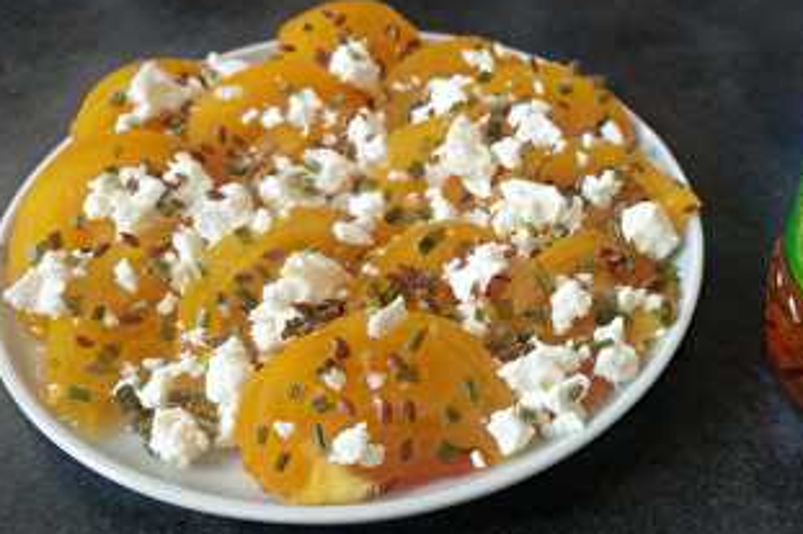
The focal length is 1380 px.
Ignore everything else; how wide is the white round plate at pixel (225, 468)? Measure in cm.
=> Something like 17.2 centimeters.
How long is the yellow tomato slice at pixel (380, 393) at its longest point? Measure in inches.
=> around 2.9 inches
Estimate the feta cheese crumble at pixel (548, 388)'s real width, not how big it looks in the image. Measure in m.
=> roughly 0.026 meters
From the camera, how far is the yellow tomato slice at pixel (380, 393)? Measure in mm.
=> Roughly 377 millimeters from the viewpoint.
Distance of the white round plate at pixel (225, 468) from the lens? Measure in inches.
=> I'd estimate 14.9 inches.
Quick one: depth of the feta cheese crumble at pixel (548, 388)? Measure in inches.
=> Estimated at 15.4 inches.
